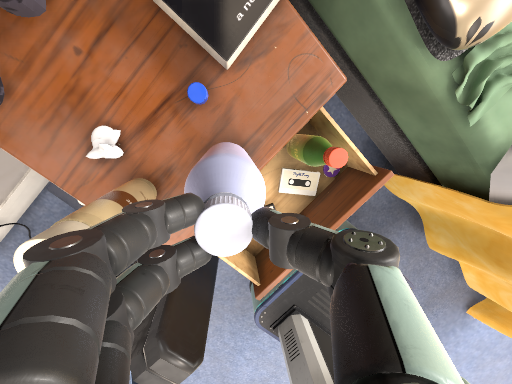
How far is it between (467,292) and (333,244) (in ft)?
5.96

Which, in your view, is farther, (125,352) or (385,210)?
(385,210)

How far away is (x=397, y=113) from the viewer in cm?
60.2

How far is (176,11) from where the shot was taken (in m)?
0.26

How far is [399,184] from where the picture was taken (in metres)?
0.80

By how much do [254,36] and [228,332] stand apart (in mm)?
1310

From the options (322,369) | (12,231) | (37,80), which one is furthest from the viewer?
(12,231)

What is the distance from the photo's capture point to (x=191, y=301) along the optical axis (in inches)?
18.10

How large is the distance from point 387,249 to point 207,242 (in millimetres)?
99

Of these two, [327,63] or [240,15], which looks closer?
[240,15]

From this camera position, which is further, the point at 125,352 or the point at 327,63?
the point at 327,63

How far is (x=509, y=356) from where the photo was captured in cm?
154.1

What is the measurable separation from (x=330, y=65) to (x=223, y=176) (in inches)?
11.24

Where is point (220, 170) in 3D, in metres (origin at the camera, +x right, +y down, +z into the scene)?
(-0.029, -0.018, 0.182)

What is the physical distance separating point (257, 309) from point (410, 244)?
0.88 m

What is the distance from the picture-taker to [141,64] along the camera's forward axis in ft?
1.02

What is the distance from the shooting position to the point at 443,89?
17.57 inches

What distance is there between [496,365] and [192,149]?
2525mm

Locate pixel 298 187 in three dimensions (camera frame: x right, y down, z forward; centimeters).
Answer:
(10.8, -1.1, 55.6)

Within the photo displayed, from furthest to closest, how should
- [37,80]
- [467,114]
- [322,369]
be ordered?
[322,369] → [467,114] → [37,80]

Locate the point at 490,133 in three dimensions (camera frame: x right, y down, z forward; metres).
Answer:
(0.503, -0.125, 0.471)

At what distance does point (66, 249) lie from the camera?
0.08 meters

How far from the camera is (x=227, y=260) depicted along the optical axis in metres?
0.48
